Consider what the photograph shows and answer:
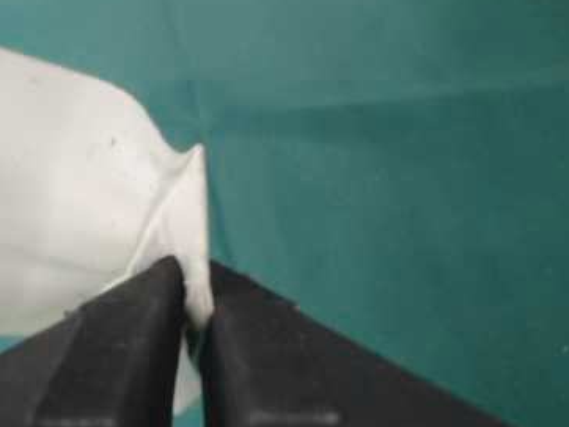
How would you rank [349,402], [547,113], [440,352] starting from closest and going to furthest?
[349,402], [440,352], [547,113]

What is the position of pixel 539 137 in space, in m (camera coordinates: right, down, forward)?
(0.098, -0.029, 0.408)

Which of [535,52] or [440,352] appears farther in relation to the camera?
[535,52]

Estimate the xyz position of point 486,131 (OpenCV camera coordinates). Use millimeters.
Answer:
(78, -32, 408)

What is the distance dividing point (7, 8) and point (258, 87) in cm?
10.9

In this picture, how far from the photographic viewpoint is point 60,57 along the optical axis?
40.0cm

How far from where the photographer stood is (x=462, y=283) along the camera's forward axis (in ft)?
1.159

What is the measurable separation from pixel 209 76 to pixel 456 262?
123mm

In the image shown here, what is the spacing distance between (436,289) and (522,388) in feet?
0.147

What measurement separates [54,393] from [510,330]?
0.270 meters

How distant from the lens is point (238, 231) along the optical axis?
0.354 metres

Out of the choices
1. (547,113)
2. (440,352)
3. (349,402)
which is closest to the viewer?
(349,402)

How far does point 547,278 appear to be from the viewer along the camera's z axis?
14.09 inches

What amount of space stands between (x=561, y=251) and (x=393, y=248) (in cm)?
5.9

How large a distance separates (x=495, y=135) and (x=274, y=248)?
11.1cm

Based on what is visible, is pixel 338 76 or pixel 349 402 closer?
pixel 349 402

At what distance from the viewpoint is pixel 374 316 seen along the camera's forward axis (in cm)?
33.6

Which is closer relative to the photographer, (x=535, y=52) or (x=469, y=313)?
(x=469, y=313)

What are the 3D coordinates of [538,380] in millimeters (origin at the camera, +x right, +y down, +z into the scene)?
(80, 53, 328)

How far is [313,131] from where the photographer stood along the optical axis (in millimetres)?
395

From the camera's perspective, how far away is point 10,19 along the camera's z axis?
411 millimetres

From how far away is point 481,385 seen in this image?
0.323 metres

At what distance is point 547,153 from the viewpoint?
0.402 metres
